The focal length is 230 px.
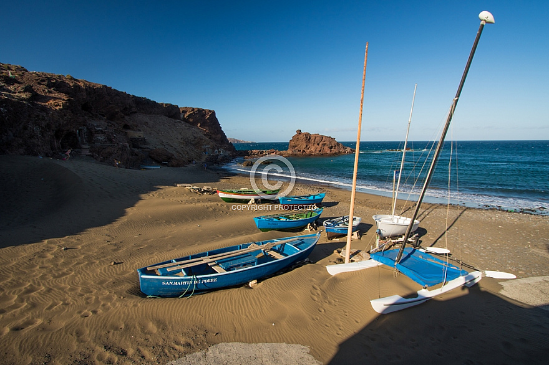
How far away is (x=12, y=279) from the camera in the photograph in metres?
7.04

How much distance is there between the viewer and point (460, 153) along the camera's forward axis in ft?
250

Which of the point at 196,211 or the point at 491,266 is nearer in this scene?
the point at 491,266

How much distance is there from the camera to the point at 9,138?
1938 cm

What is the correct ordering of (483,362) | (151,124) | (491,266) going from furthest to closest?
(151,124) > (491,266) > (483,362)

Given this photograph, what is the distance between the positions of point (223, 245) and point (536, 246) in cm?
1571

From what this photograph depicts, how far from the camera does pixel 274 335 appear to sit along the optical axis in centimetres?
580

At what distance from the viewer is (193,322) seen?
239 inches

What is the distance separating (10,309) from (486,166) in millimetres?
59841

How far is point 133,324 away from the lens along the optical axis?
5.75m

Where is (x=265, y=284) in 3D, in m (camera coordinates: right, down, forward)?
(-0.31, 3.44, 7.81)

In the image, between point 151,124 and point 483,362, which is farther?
point 151,124

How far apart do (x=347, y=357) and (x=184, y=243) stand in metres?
8.69

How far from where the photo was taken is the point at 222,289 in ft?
24.9

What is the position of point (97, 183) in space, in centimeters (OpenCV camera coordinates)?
(-1422, 8, 1862)

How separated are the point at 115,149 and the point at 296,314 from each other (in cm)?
3132

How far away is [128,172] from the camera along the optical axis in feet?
80.5

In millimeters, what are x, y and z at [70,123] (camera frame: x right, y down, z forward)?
(-21878, -6332, 24875)

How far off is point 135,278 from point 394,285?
8.90 m

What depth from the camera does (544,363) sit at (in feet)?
16.2

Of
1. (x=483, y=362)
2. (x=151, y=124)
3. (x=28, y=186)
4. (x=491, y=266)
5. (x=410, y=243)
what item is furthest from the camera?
(x=151, y=124)

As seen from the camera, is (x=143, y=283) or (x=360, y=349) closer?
(x=360, y=349)

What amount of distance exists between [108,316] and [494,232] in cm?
1910
